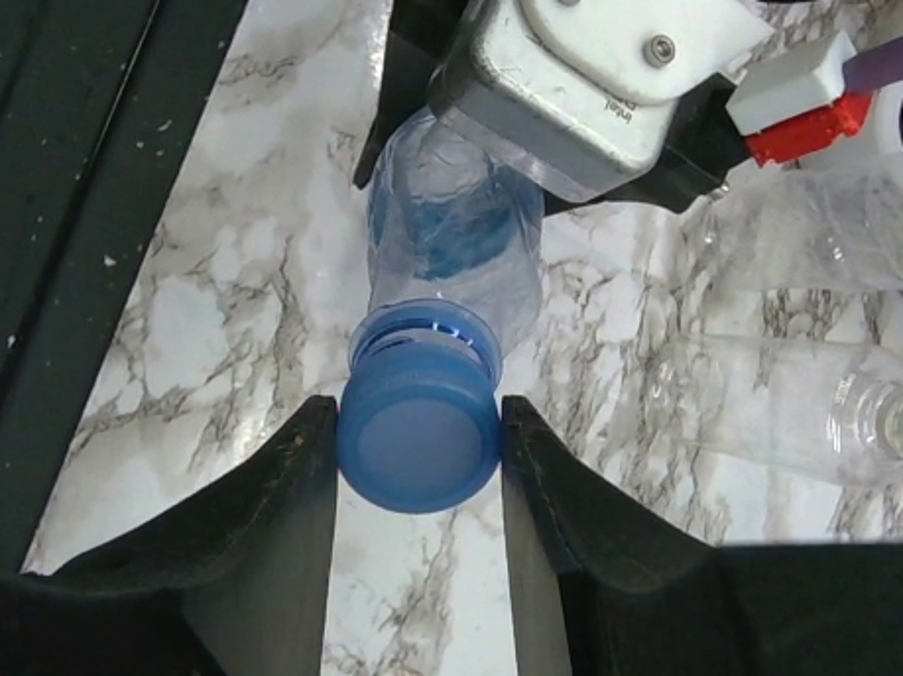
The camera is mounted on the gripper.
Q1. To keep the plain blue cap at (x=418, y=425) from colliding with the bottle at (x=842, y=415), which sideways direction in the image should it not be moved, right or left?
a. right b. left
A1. a

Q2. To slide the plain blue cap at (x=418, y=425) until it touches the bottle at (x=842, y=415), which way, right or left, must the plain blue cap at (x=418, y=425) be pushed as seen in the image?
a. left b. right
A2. b

